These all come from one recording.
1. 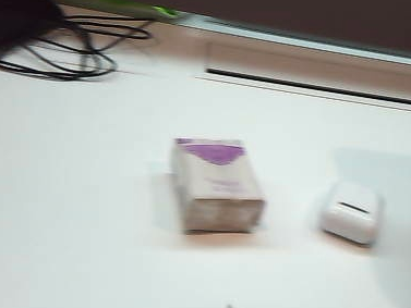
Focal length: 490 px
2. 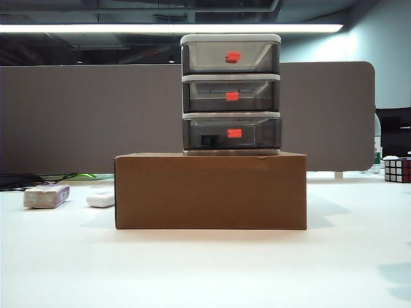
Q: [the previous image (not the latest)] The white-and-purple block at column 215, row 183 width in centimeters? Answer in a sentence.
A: For the white-and-purple block at column 215, row 183, the width is 5.7 centimeters.
